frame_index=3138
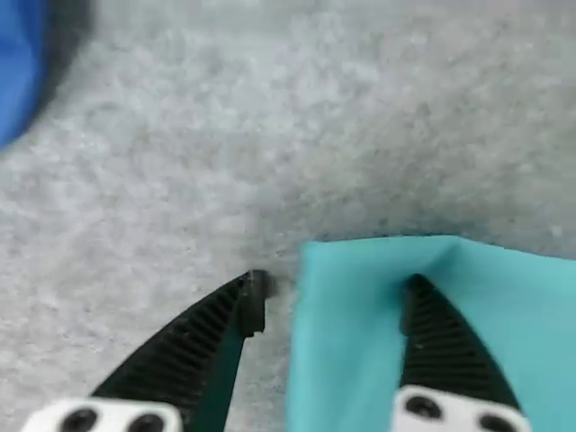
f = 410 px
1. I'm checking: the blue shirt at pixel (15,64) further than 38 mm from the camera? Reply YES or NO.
YES
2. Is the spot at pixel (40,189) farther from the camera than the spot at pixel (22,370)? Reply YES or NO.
NO
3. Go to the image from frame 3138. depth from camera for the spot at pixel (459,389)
~78 mm
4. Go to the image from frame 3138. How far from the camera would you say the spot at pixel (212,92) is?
~97 mm
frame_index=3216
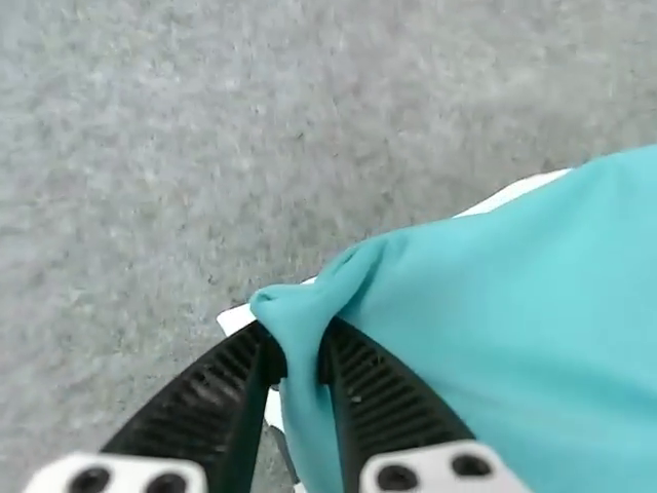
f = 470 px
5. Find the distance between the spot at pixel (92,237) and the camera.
~176 mm
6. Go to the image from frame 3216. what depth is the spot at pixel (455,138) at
~239 mm
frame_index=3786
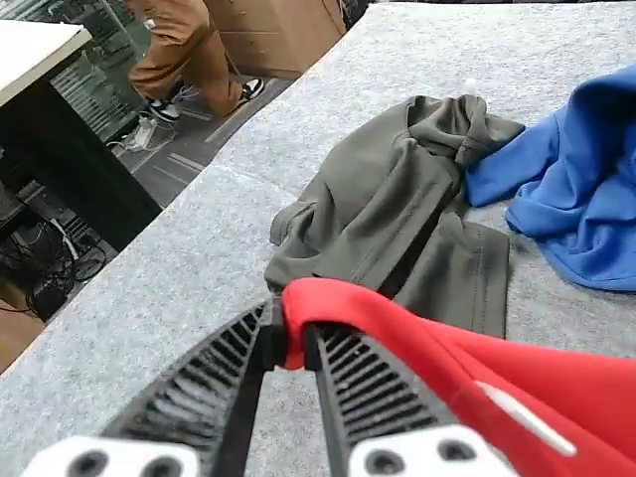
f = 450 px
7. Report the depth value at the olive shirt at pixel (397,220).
~288 mm
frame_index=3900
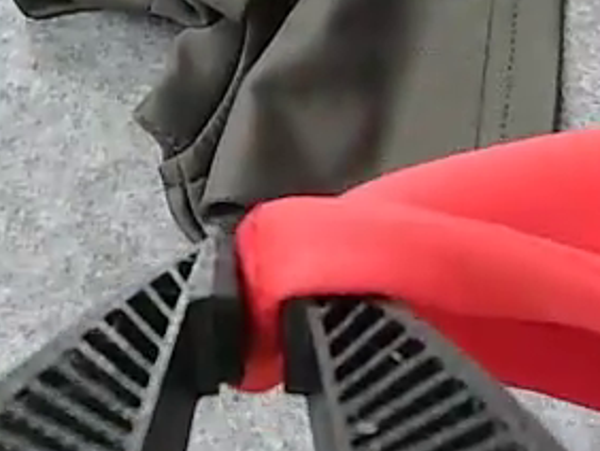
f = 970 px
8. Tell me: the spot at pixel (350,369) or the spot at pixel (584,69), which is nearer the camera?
The spot at pixel (350,369)
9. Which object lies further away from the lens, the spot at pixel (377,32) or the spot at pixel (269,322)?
The spot at pixel (377,32)
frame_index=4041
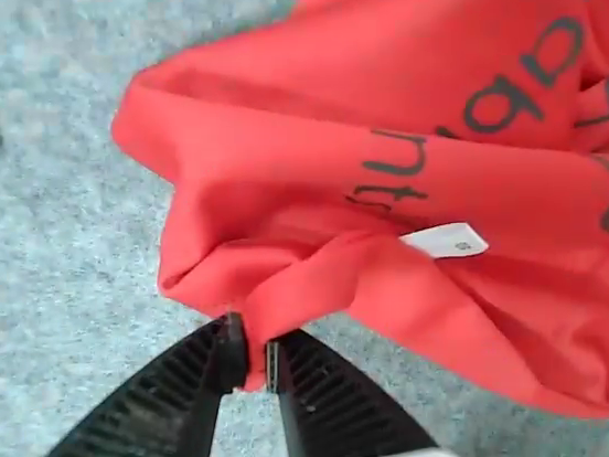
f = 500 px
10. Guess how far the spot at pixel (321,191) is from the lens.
~126 mm
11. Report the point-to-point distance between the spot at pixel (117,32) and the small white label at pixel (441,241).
~101 mm
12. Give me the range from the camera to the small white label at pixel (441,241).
~135 mm
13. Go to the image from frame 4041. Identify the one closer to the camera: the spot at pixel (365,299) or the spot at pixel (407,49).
The spot at pixel (407,49)
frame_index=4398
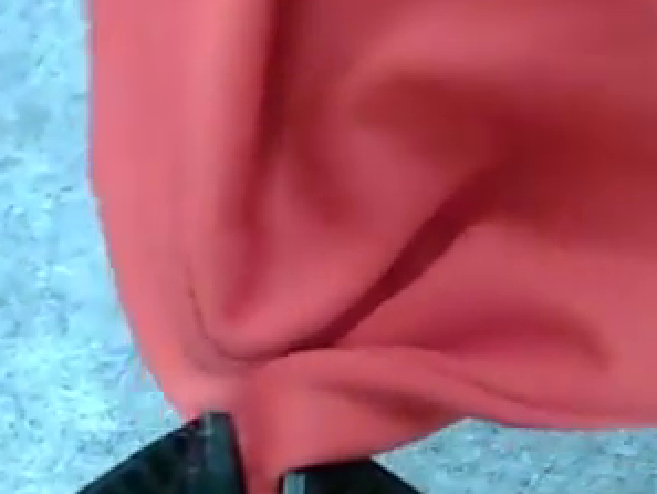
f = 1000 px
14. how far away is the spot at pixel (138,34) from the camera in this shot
~116 mm
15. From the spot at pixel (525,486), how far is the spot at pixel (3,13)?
~121 mm
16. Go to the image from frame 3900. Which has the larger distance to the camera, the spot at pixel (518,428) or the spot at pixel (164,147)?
The spot at pixel (164,147)
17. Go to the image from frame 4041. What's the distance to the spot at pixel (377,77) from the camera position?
~117 mm
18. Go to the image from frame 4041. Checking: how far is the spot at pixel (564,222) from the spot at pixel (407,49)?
~60 mm
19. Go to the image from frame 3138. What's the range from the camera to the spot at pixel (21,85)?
~87 mm
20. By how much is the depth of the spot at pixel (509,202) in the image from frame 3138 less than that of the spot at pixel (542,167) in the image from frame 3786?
183 mm
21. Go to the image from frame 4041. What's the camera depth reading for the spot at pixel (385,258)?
~133 mm
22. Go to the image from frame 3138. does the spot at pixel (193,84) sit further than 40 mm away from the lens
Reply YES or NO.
YES
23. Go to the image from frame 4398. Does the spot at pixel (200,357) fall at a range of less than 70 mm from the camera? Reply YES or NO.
NO
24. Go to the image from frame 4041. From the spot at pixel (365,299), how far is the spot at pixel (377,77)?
~56 mm
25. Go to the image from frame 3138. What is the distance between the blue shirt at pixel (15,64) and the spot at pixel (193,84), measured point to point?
~36 mm
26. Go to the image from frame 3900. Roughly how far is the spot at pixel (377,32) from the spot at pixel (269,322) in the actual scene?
~122 mm
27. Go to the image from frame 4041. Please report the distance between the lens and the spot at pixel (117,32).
~128 mm
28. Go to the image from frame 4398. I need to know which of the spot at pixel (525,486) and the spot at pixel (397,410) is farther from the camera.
The spot at pixel (525,486)
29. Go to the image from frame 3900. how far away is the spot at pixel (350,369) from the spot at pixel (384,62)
~135 mm
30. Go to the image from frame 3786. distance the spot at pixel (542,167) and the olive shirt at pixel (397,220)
~98 mm
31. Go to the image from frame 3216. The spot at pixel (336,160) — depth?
~216 mm
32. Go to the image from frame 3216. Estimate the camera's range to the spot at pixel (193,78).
~205 mm
